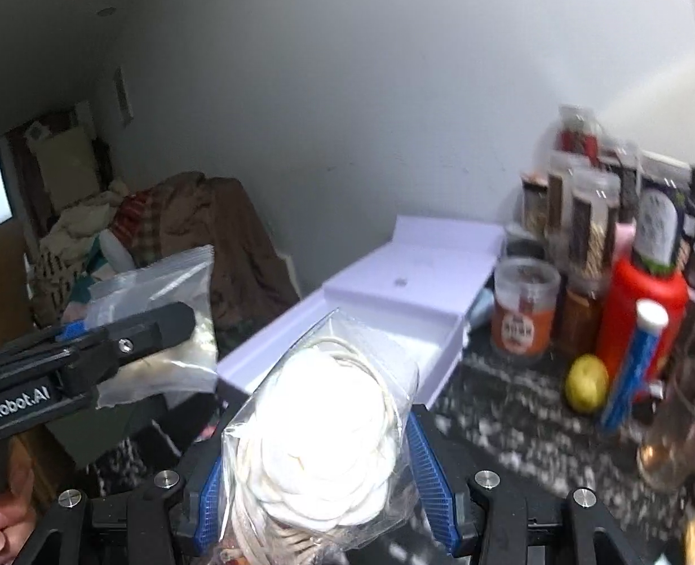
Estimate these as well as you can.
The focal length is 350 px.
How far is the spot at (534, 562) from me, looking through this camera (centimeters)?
Maybe 17.8 cm.
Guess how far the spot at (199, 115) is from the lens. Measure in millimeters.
I'd say 1082 mm.
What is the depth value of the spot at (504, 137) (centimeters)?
The depth is 50.6 cm.
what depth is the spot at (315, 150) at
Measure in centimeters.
Roughly 81.2 cm.
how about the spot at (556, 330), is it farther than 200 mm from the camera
Yes.
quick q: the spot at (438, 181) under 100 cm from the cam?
Yes.
